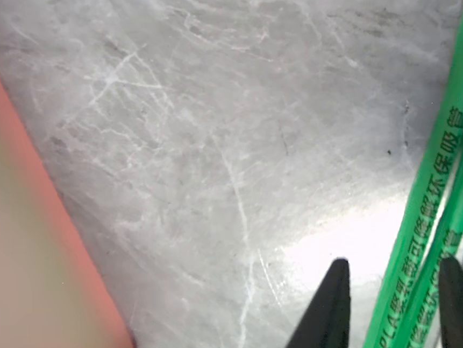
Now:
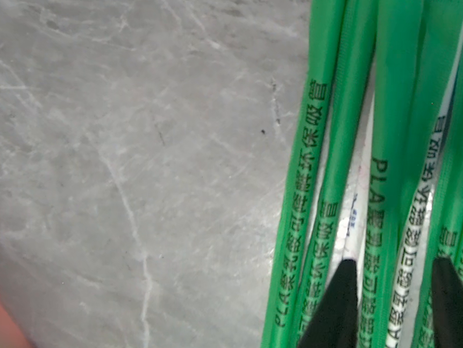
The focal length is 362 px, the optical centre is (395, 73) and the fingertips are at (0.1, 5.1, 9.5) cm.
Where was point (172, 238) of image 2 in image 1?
[282, 247]
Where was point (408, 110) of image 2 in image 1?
out of view
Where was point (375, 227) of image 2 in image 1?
out of view
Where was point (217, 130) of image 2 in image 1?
[342, 146]
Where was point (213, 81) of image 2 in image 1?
[345, 97]
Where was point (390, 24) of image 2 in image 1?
out of view
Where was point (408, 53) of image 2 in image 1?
out of view
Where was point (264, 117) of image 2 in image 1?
[392, 138]
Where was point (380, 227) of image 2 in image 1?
out of view
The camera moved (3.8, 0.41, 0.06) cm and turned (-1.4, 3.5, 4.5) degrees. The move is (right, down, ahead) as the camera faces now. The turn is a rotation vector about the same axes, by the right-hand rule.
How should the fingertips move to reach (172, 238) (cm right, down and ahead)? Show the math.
Same point in image 1: (282, 247)
Lens distortion: small
Without the rotation = (282, 247) rotated by (1.4, -3.5, -4.5) degrees = (273, 249)
Parallax in x = 273 - 172 = 101 px
Pixels from centre = 273 - 395 = -122 px
Depth = (focal length * move right - pixels from centre * move ahead) / parallax = (362 * 3.8 - (-122) * 0.06) / 101 = (1375.6 - (-7.32)) / 101 = 1382.92 / 101 = 13.7 cm
Right of the camera: about -8.4 cm
Down from the camera: about 5.9 cm
Offset = (right, down, depth) - fingertips = (-8.4, 5.9, 13.7) - (0.1, 5.1, 9.5) = (-8.5, 0.8, 4.2) cm
Between the fingers? no
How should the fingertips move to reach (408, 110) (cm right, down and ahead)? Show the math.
Same point in image 1: out of view, so can't triangulate
Depth by eye: about 11.1 cm
Right of the camera = (x - centre x) * depth / focal length = (408 - 395) * 11.1 / 362 = 0.4 cm
Down from the camera = (y - centre y) * depth / focal length = (110 - 73) * 11.1 / 362 = 1.1 cm
Offset = (right, down, depth) - fingertips = (0.4, 1.1, 11.1) - (0.1, 5.1, 9.5) = (0.3, -4.0, 1.6) cm
Between the fingers? no
